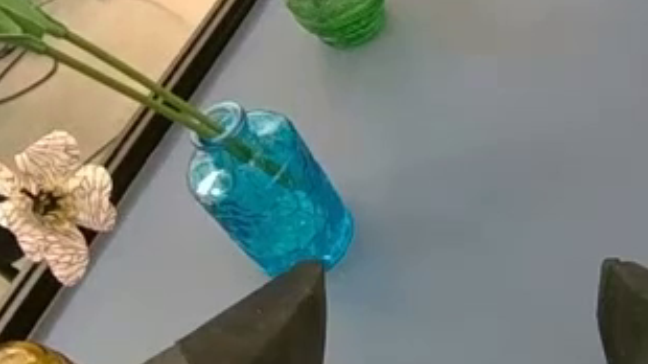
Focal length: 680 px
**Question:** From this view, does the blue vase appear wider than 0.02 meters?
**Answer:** Yes.

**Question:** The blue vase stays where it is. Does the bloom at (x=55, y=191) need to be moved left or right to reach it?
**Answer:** Right.

